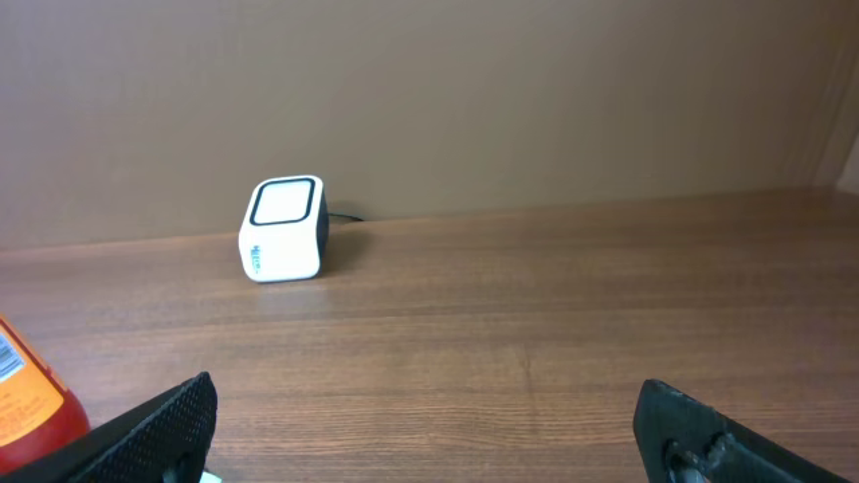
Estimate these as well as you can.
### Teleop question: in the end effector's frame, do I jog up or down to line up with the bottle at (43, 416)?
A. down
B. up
A

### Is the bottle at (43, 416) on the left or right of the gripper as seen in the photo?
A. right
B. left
B

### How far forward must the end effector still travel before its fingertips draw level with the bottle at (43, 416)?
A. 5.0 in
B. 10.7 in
A

